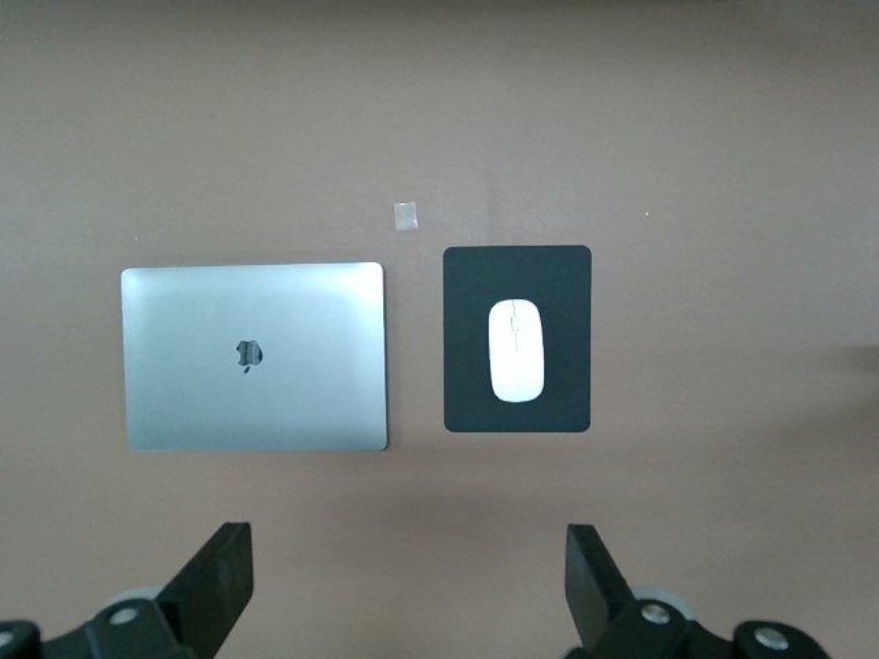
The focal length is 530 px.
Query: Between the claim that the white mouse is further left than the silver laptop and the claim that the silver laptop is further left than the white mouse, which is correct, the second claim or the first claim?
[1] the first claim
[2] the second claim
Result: 2
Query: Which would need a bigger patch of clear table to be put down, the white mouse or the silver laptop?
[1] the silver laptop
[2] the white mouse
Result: 1
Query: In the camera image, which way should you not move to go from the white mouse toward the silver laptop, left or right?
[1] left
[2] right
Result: 2
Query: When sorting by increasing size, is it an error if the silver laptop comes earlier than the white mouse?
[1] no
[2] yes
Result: 2
